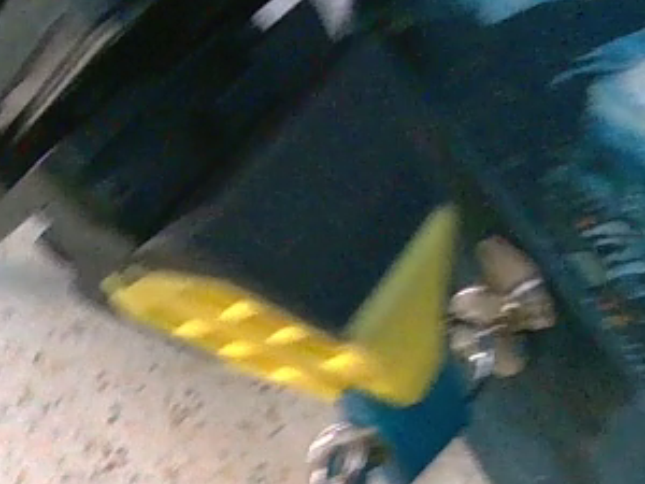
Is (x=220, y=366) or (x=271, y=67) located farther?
(x=220, y=366)

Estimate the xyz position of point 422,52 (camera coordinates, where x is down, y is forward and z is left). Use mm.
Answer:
(-44, 205, -23)

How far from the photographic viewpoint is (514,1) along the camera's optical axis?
0.223 metres

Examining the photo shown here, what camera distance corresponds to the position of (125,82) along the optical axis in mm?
128

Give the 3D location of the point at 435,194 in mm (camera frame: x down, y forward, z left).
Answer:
(-8, 159, -21)

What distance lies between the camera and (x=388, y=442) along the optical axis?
0.554 feet

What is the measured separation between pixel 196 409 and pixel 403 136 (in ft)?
0.335

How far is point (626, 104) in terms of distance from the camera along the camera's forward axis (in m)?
0.207

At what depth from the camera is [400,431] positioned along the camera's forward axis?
17.0 centimetres

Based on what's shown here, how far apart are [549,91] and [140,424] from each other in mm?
130

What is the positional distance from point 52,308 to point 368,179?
12.0cm

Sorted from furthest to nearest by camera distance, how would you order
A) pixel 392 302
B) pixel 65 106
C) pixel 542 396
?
pixel 542 396, pixel 392 302, pixel 65 106

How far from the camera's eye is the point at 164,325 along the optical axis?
0.167 meters

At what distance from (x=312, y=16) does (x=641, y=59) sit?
0.331ft

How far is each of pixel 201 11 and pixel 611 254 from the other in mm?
101

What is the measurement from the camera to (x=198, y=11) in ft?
0.400

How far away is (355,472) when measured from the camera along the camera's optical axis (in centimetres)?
16.7

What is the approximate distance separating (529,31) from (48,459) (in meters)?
0.161

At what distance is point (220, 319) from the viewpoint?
0.152 meters

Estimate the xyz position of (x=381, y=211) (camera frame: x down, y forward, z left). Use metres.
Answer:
(-0.005, 0.151, -0.010)

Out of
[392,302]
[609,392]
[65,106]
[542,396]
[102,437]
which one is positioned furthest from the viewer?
[102,437]

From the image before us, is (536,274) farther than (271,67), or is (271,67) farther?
(536,274)

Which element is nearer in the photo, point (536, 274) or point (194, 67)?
point (194, 67)
